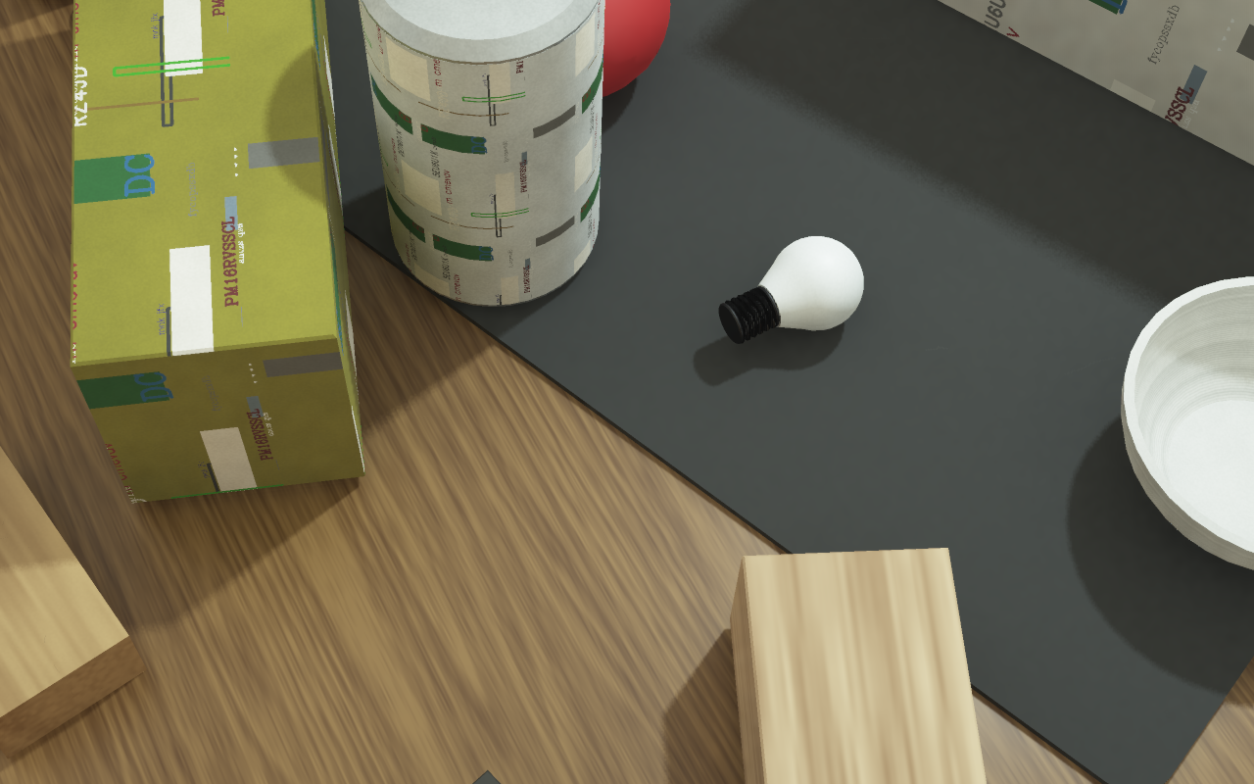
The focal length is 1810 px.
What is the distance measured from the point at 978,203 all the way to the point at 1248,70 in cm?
9.3

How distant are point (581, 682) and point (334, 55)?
241 millimetres

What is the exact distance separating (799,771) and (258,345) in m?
0.175

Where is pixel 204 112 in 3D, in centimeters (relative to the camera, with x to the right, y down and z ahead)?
(-11.7, -7.8, 50.2)

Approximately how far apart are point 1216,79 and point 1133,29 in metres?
0.031

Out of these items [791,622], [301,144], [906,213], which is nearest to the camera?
[791,622]

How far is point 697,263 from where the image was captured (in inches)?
22.67

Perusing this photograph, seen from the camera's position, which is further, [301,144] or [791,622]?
[301,144]

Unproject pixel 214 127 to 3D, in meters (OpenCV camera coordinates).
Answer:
(-0.114, -0.073, 0.499)

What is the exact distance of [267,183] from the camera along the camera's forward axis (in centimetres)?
49.0

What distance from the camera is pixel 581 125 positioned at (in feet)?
1.663

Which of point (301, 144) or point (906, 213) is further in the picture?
point (906, 213)

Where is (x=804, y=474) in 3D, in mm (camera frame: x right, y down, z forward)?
(53, 25, 538)

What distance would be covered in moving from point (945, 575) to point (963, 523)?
59 millimetres

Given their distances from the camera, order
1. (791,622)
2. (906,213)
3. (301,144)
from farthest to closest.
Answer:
(906,213) → (301,144) → (791,622)

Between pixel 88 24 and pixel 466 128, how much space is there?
4.74 inches

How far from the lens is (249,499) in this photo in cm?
53.1

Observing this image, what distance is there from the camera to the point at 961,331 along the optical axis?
566 millimetres

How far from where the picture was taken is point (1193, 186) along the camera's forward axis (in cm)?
59.7

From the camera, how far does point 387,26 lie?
0.466 m

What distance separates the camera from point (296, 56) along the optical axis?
1.684 feet

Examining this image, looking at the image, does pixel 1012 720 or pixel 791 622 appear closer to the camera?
pixel 791 622

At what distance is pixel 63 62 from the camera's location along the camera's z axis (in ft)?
2.012
